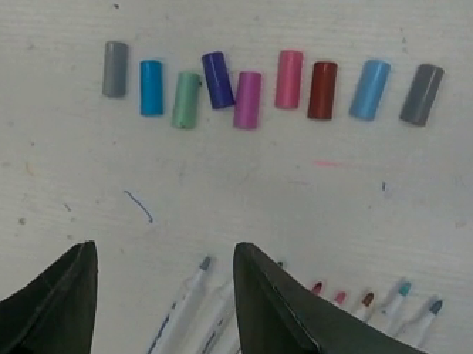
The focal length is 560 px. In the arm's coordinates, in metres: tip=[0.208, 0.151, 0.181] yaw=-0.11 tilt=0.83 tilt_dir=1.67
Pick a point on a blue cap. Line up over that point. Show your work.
Blue cap: at (371, 87)
Going straight down, the gripper lands at: (233, 170)
Offset right in the picture ≈ 0.071 m
Offset up in the picture ≈ 0.045 m
Picture right, in the arm's axes = (cos(yaw), sin(yaw)) = (cos(-0.11), sin(-0.11)) = (0.994, -0.110)
Picture up, in the arm's axes = (-sin(yaw), cos(yaw)) = (0.110, 0.994)
Move = offset right · picture right + offset up · picture up = 0.071 · (0.994, -0.110) + 0.045 · (0.110, 0.994) = (0.076, 0.037) m
New position = tip + move = (0.208, 0.151) + (0.076, 0.037) = (0.284, 0.188) m
Distance to move = √(0.076² + 0.037²) = 0.085 m
Lined up to begin with (within 0.02 m)? 0.085 ≥ 0.02, so no
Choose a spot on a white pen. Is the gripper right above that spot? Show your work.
White pen: at (191, 296)
Going straight down, the gripper lands at: (233, 170)
Offset right in the picture ≈ -0.023 m
Offset up in the picture ≈ -0.072 m
Picture right, in the arm's axes = (cos(yaw), sin(yaw)) = (cos(-0.11), sin(-0.11)) = (0.994, -0.110)
Picture up, in the arm's axes = (-sin(yaw), cos(yaw)) = (0.110, 0.994)
Move = offset right · picture right + offset up · picture up = -0.023 · (0.994, -0.110) + (-0.072) · (0.110, 0.994) = (-0.031, -0.069) m
New position = tip + move = (0.208, 0.151) + (-0.031, -0.069) = (0.177, 0.082) m
Distance to move = √((-0.031)² + (-0.069)²) = 0.076 m
Lined up (within 0.02 m)? 0.076 ≥ 0.02, so no
